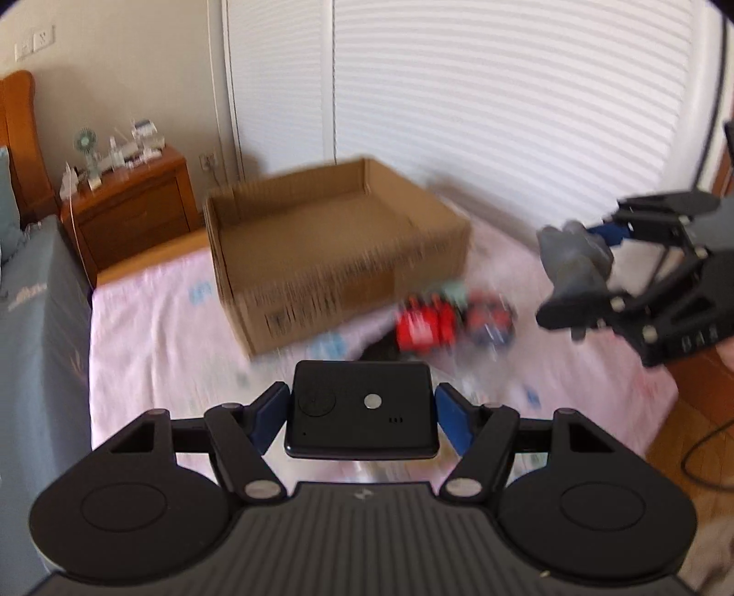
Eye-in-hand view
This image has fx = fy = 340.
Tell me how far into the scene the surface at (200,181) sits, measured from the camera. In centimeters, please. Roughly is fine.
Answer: Depth: 139 centimeters.
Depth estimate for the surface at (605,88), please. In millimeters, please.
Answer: Looks like 319 millimeters.
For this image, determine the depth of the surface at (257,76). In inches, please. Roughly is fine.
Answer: Its depth is about 39 inches.
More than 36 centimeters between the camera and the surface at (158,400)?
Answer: No.
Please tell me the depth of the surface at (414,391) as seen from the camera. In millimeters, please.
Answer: Approximately 138 millimeters.
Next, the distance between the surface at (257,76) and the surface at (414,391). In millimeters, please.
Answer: ~1279 millimeters
